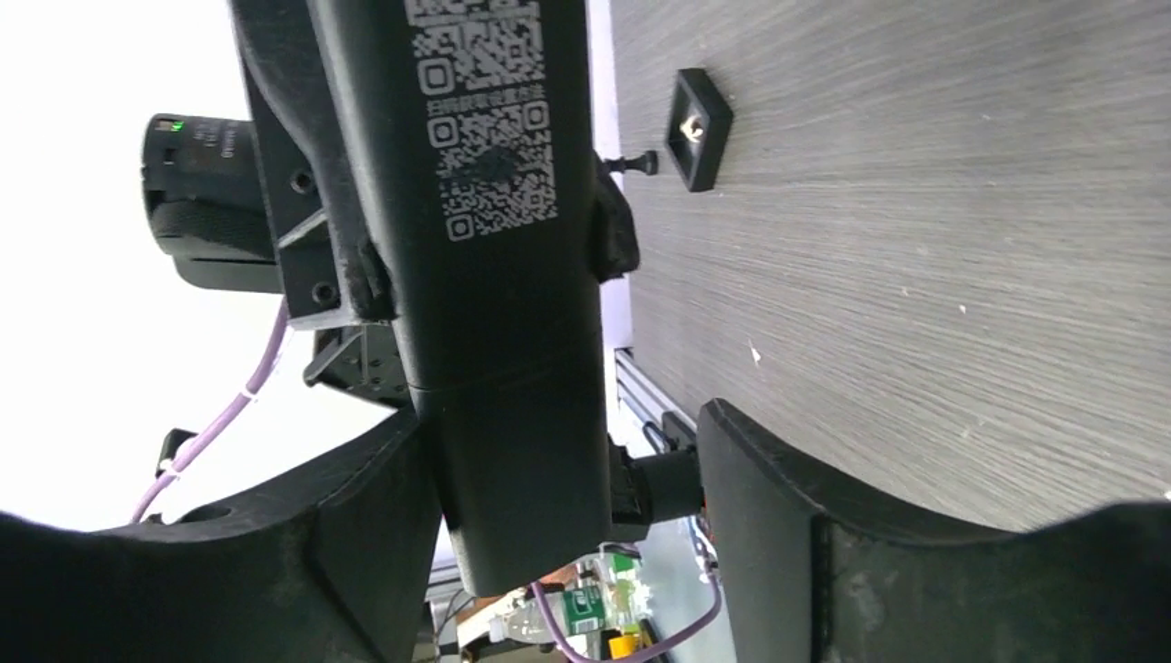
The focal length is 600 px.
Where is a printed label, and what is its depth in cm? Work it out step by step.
Pixel: (477, 44)
Edges: (428, 121), (546, 102)
Span in pixels = sqrt((546 - 428)^2 + (121 - 102)^2) = 120 px
True span: about 1.8 cm
Distance from the camera = focal length * true span / span in pixels = 600 * 1.8 / 120 = 9.0 cm
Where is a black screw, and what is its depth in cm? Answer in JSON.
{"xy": [644, 165], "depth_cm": 59.4}
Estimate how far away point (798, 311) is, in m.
0.38
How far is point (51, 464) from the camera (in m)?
0.72
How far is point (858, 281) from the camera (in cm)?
32.0
